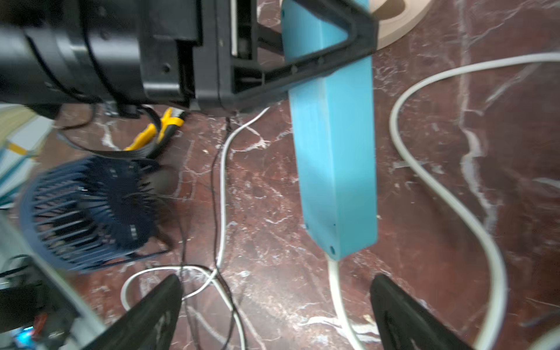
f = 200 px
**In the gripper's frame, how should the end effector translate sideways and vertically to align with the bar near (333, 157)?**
right 1.2 in, then up 1.8 in

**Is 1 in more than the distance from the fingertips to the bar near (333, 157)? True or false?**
false

